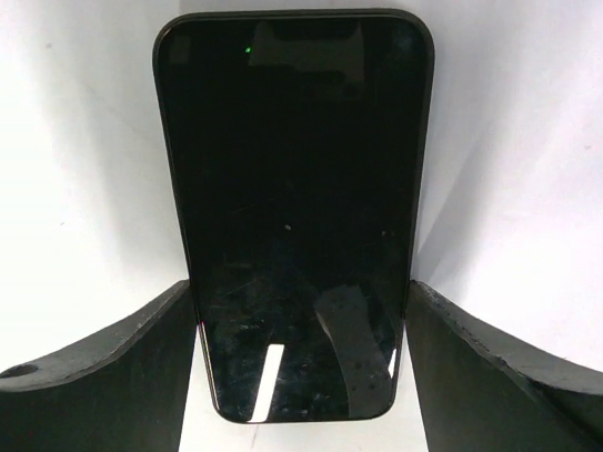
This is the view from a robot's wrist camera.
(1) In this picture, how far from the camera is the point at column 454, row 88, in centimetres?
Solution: about 11.7 centimeters
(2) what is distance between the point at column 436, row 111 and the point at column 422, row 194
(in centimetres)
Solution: about 2.5 centimeters
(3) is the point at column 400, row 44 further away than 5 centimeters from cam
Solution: yes
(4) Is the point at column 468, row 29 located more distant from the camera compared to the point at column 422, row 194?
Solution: no
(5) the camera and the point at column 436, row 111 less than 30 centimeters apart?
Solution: yes
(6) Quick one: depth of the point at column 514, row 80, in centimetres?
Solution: about 11.4 centimeters
